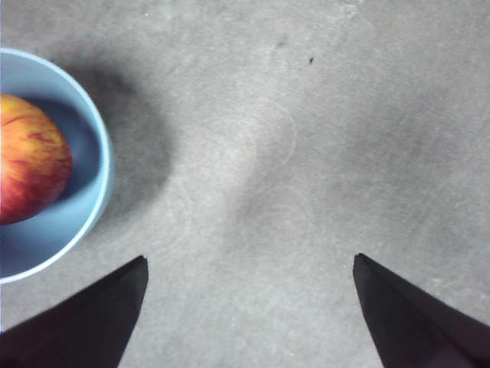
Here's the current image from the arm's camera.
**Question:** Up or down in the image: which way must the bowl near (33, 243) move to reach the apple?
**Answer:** Up

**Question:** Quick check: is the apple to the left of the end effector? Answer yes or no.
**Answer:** Yes

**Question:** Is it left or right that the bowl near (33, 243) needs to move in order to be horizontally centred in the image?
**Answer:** Right

